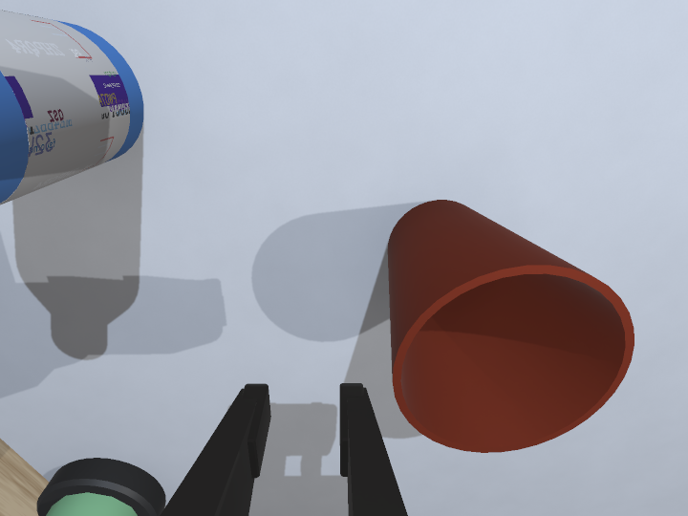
From the camera, how far is the cup at pixel (497,333)? Use cm. 19.3
please estimate depth for point (182,148)
Use cm. 19.9
Please identify which of point (224,151) and point (46,495) is nearest the camera. point (224,151)
is the camera less than 68 cm away from point (558,459) yes
I'm trying to figure out if point (412,459) or point (282,237) is closer to the camera. Which? point (282,237)
Estimate the camera's range to point (355,268). Use cm. 23.3
Please compute the straight-line distance between point (558,459) and the cup at pixel (497,333). Use cm. 20.2
Next, the distance between point (282,237) and point (412,459). Use cm. 21.4
